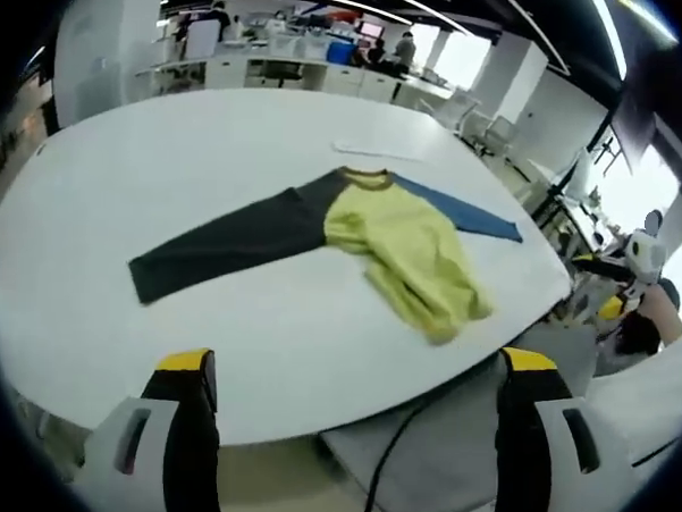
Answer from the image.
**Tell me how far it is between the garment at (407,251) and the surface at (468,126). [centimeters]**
350.0

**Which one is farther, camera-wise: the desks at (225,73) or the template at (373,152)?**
desks

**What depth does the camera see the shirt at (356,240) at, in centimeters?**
38.7

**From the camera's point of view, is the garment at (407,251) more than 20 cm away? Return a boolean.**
True

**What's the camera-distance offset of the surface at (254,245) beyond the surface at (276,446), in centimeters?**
14.1

